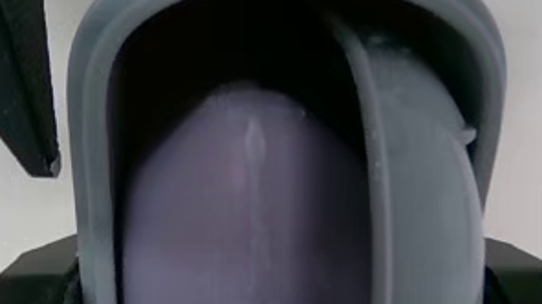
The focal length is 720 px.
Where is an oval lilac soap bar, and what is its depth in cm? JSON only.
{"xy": [248, 251], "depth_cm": 6.0}
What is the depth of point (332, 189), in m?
0.062
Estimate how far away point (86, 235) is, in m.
0.070
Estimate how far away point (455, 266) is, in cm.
6.2
